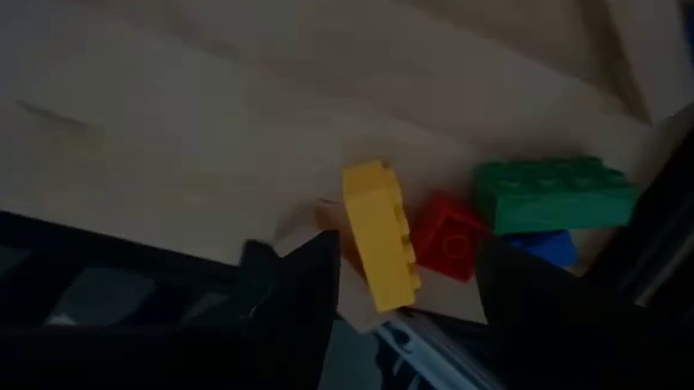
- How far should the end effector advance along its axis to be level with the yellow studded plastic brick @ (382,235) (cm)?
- I'd say 4.5 cm.
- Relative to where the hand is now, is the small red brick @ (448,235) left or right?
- Right, I think.
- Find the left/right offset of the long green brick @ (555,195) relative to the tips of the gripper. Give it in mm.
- Roughly 66 mm right for the long green brick @ (555,195).
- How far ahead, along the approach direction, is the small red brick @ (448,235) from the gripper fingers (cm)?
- Around 6.2 cm to go.
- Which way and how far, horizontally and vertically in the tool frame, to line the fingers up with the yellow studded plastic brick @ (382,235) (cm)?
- To line the gripper up with the yellow studded plastic brick @ (382,235) in its own frame, it should move 0.7 cm left and 2.2 cm down.
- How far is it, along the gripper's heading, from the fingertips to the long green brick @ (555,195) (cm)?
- 5.4 cm ahead.
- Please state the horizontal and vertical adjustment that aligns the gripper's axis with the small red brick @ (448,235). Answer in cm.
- The sideways and vertical offset from the gripper's axis to the small red brick @ (448,235) is 2.4 cm right and 3.2 cm down.
